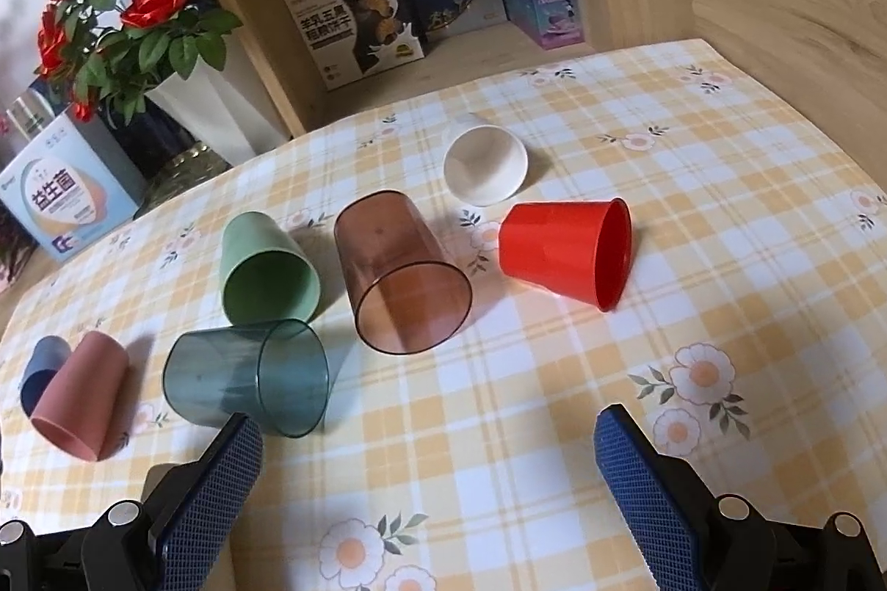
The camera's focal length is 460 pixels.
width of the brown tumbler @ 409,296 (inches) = 2.3
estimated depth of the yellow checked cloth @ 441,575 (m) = 0.192
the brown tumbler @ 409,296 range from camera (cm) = 25.6
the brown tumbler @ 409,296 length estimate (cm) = 10.7
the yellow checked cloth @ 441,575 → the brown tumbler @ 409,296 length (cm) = 15.1
